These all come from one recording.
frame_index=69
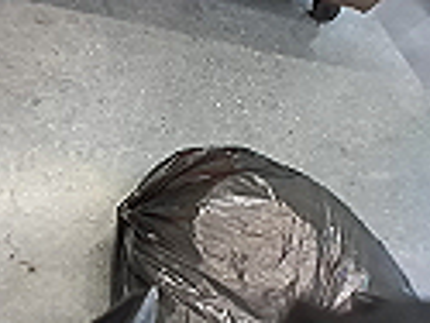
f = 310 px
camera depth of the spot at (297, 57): 84.8 centimetres
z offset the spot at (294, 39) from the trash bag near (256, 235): 60.1 centimetres
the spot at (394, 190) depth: 81.1 centimetres
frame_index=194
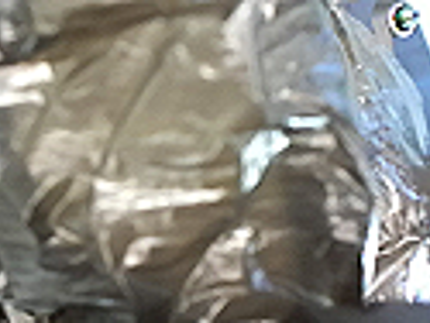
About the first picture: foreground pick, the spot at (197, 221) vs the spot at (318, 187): the spot at (197, 221)
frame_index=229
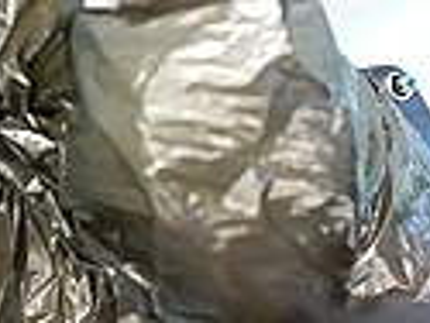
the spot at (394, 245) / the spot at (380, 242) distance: 0.8 centimetres
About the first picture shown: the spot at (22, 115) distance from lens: 43.8 centimetres
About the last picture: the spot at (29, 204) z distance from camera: 13.1 centimetres
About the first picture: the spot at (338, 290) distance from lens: 29.2 centimetres
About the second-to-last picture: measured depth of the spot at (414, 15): 55.3 centimetres
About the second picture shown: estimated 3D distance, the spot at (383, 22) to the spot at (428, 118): 18.3 centimetres
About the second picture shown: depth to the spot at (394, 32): 54.8 centimetres
